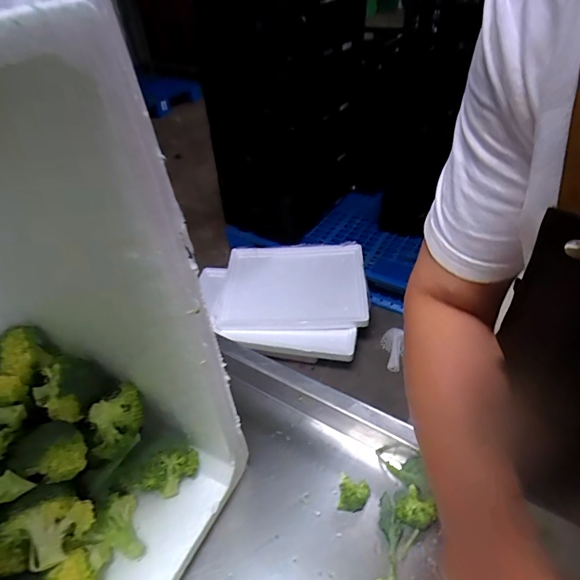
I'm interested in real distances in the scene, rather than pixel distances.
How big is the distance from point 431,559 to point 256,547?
0.516 feet

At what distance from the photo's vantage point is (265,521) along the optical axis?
0.392 metres

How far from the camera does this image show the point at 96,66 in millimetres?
171

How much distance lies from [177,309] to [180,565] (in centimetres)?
23.4

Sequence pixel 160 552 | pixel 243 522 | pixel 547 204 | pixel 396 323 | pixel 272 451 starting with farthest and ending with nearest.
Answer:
1. pixel 396 323
2. pixel 272 451
3. pixel 243 522
4. pixel 160 552
5. pixel 547 204

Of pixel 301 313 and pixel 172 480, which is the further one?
pixel 301 313

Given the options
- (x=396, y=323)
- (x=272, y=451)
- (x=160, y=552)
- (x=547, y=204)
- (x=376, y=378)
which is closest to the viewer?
(x=547, y=204)

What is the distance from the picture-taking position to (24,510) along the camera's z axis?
11.62 inches

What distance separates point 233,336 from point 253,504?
43.21 inches

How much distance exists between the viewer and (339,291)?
1.586 metres

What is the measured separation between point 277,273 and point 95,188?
145.1 centimetres

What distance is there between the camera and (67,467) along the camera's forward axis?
0.331 meters

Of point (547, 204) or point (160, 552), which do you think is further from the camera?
point (160, 552)

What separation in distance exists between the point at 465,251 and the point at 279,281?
1.402 m

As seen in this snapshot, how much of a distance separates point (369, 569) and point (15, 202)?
399 millimetres

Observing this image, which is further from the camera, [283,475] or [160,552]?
[283,475]

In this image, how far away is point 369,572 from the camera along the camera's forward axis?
358 millimetres

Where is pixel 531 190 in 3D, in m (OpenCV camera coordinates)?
(0.131, -0.054, 0.221)

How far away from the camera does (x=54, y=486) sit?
1.051 feet

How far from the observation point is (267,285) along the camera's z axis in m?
1.678

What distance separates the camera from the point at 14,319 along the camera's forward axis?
393 millimetres

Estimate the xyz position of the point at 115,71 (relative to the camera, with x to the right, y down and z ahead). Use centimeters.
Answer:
(-7.8, -9.7, 18.1)

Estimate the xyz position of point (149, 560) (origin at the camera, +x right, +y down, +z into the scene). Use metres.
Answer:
(-0.119, 0.230, 0.347)
